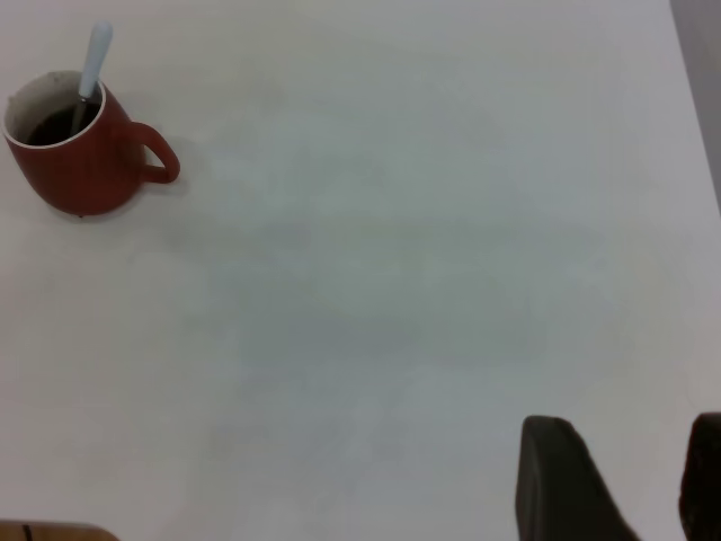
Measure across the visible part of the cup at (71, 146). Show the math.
Physical size ~ 8.7 cm
Endpoints: (22, 171), (127, 118)
Size in the image = sqrt((127 - 22)**2 + (171 - 118)**2) = 118 px
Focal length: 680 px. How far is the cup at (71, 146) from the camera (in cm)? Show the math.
Distance = focal length * physical size / size in the image = 680 * 8.7 / 118 = 50.1 cm
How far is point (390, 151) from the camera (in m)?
0.593
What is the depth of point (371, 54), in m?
0.648
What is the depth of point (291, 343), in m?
0.510
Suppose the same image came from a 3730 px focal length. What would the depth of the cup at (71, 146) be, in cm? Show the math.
Distance = focal length * physical size / size in the image = 3730 * 8.7 / 118 = 275.0 cm
